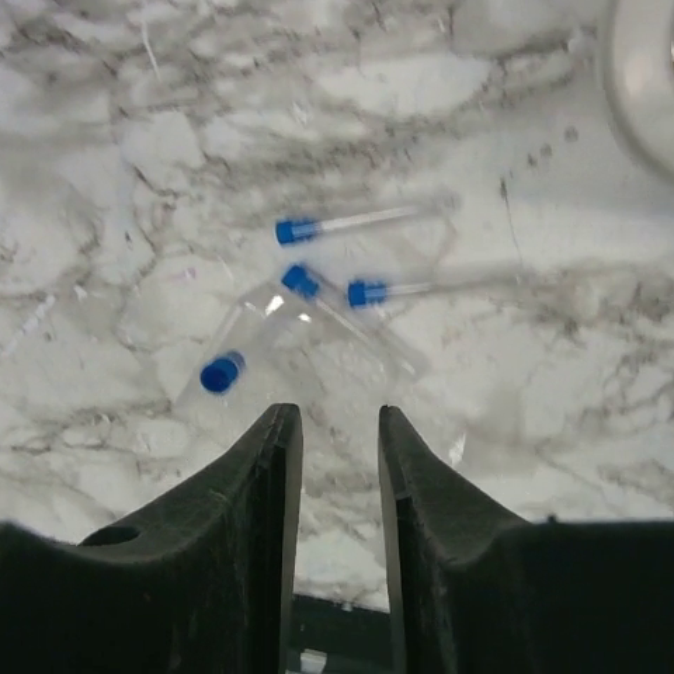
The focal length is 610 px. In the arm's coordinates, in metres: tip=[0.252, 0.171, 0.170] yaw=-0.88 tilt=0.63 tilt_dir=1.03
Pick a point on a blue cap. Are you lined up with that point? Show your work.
Blue cap: at (222, 371)
Spot straight below the gripper: (427, 291)
Gap right in the image ≈ -0.066 m
Gap up in the image ≈ -0.017 m
Image right, in the arm's axes = (cos(yaw), sin(yaw)) = (cos(-0.88), sin(-0.88)) = (0.637, -0.771)
Image up, in the arm's axes = (-sin(yaw), cos(yaw)) = (0.771, 0.637)
Move = gap right × image right + gap up × image up = -0.066 × (0.637, -0.771) + (-0.017) × (0.771, 0.637) = (-0.055, 0.040) m
Goal = tip + move = (0.252, 0.171) + (-0.055, 0.040) = (0.197, 0.211) m
Length of the move = √((-0.055)² + 0.040²) = 0.068 m
Lined up (within 0.02 m)? 0.068 ≥ 0.02, so no
